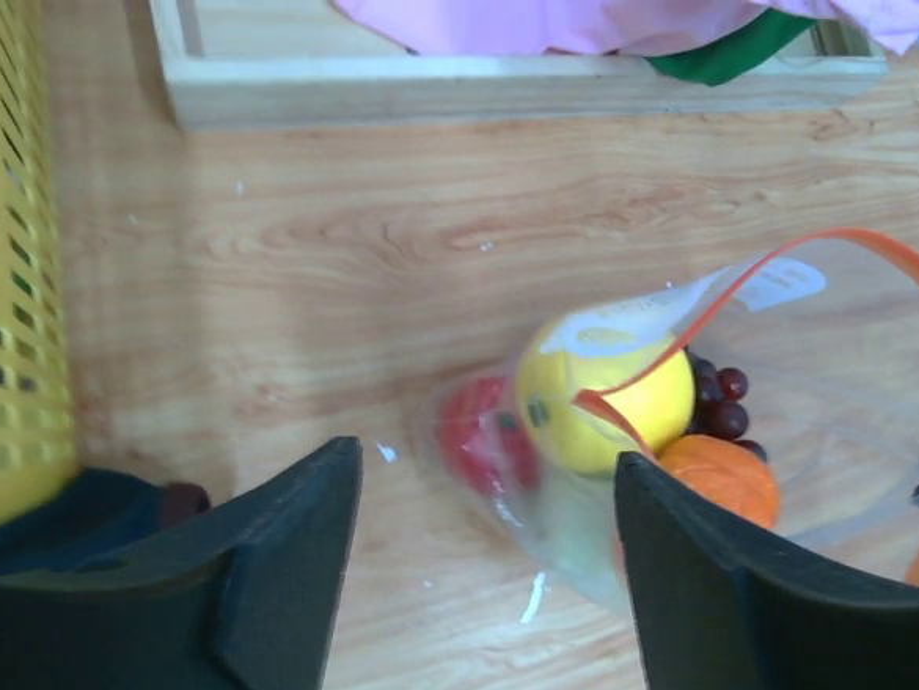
| the yellow basket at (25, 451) left-right offset from the gripper axis | Left 0.185 m |
| jaw tips to the yellow basket forward along the gripper's pointing direction | 0.049 m |
